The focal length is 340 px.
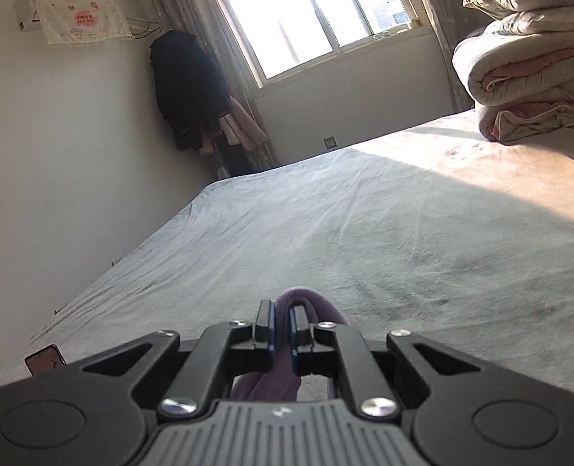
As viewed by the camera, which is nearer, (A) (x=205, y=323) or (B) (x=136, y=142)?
(A) (x=205, y=323)

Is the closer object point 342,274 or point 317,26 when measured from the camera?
point 342,274

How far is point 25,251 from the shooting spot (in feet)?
4.625

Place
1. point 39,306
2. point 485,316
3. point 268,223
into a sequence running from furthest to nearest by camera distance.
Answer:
point 39,306, point 268,223, point 485,316

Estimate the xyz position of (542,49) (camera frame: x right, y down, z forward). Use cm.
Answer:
(71.0, -49.9, 63.3)

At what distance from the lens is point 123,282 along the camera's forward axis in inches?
42.78

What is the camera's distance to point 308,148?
8.846 ft

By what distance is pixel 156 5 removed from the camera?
90.63 inches

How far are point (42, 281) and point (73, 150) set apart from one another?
834 millimetres

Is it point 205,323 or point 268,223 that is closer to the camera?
point 205,323

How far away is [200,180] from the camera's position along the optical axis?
2.768 metres

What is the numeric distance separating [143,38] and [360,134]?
200.6 cm

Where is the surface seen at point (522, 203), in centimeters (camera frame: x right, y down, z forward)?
(43.9, -5.3, 52.2)

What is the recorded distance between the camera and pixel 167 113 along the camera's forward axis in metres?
2.489

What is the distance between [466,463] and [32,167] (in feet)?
6.965

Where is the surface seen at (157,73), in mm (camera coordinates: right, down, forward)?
(-1057, -1301, 2417)

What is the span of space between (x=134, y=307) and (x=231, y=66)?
2.291m

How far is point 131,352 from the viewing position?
0.075m

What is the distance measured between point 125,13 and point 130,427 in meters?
3.073

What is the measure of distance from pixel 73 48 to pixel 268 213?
199.5 cm

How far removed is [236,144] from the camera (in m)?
2.618

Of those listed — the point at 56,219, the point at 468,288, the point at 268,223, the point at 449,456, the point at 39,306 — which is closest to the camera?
the point at 449,456

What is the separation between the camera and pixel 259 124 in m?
2.711
